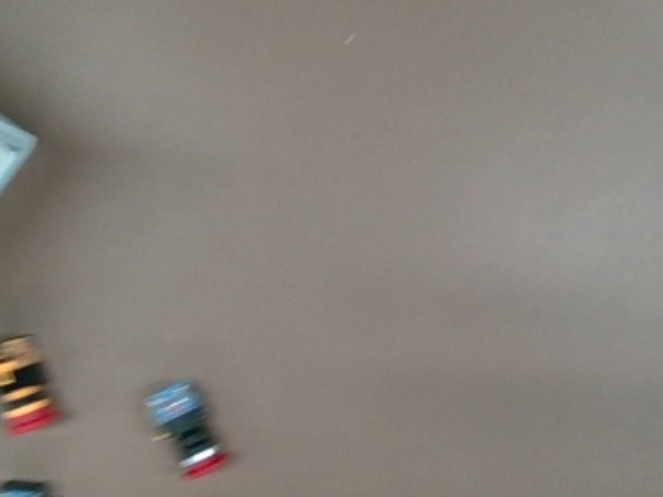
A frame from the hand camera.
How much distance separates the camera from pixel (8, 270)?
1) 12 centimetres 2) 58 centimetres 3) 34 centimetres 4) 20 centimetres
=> 2
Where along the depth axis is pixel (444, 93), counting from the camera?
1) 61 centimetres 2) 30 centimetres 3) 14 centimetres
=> 1
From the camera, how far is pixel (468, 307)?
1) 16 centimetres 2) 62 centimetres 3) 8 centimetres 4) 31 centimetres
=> 2
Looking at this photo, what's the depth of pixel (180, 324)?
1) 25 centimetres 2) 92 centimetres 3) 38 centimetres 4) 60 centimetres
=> 4
